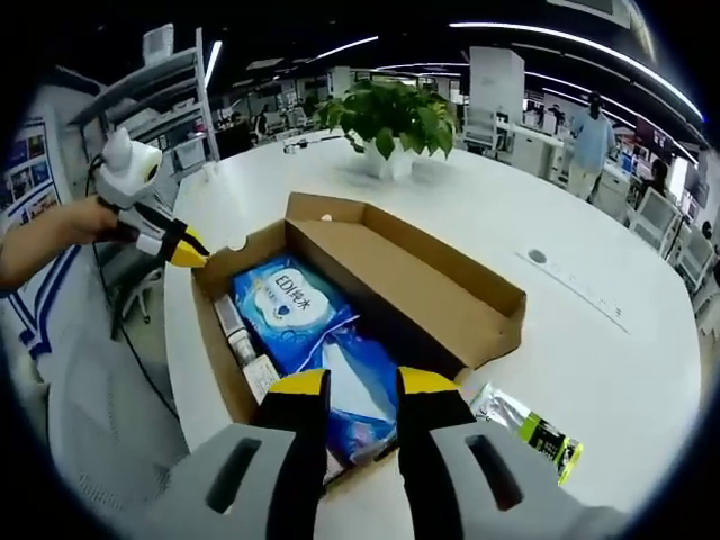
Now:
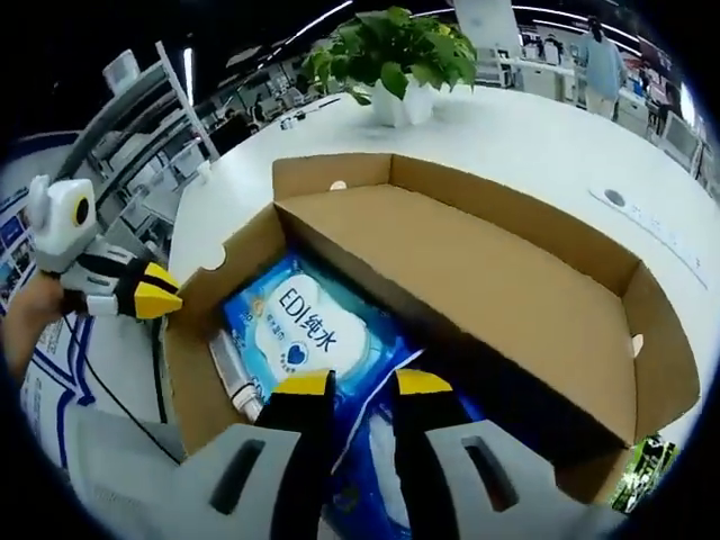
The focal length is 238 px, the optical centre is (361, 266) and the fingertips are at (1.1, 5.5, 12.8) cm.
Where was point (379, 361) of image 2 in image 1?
[334, 317]
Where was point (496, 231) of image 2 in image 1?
[421, 264]
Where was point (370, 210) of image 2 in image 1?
[344, 238]
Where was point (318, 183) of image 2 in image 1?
[315, 214]
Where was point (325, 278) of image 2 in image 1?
[308, 271]
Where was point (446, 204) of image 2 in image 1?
[393, 243]
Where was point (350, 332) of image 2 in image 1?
[319, 301]
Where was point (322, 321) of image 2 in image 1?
[303, 294]
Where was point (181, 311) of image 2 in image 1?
[202, 270]
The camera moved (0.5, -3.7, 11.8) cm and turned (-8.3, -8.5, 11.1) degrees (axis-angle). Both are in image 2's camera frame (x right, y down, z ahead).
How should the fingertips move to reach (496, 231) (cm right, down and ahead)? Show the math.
Match in image 1: (421, 264)
Lens distortion: too large to triangulate
Estimated depth ~ 18.3 cm
Right of the camera ~ 11.9 cm
Down from the camera ~ -3.1 cm
Offset = (right, down, depth) - fingertips = (11.9, -3.1, 18.3) - (1.1, 5.5, 12.8) = (10.8, -8.6, 5.5) cm
Between the fingers? no
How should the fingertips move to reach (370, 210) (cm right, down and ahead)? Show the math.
Match in image 1: (344, 238)
Lens distortion: small
Without the rotation = (344, 238) rotated by (8.3, 8.5, -11.1) degrees = (371, 203)
Shift in y = 203 - 210 = -7 px, too small to triangulate
Estimated depth ~ 19.0 cm
Right of the camera = (x - centre x) * depth / focal length = (370 - 361) * 19.0 / 238 = 0.7 cm
Down from the camera = (y - centre y) * depth / focal length = (210 - 266) * 19.0 / 238 = -4.5 cm
Offset = (right, down, depth) - fingertips = (0.7, -4.5, 19.0) - (1.1, 5.5, 12.8) = (-0.4, -10.0, 6.2) cm
Between the fingers? no
